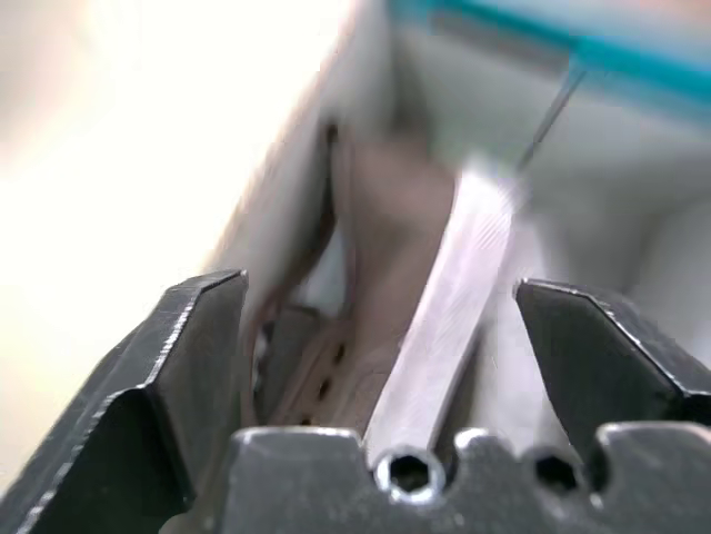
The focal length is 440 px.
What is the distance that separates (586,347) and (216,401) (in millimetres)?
65

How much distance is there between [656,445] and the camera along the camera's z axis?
53mm

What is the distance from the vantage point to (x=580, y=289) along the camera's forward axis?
79 mm

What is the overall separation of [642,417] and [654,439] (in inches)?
0.47

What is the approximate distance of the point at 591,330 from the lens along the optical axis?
7.4cm

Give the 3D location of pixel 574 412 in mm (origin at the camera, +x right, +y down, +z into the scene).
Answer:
(41, 27, 80)

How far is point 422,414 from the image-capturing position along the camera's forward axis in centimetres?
11.7

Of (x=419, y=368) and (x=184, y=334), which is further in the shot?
(x=419, y=368)

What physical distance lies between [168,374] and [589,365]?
6.8 cm

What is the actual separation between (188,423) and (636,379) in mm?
66

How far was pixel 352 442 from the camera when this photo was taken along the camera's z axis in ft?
0.19

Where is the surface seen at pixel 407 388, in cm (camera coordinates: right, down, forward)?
(1.5, 3.3, 11.9)

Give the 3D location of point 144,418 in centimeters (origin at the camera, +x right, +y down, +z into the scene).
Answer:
(-2.8, 2.0, 5.9)

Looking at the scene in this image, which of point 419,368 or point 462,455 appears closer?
point 462,455

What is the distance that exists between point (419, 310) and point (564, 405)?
0.157ft

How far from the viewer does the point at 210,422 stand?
72mm

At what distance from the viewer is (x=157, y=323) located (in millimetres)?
67

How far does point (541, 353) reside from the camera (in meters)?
0.09

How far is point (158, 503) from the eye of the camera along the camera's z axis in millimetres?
62
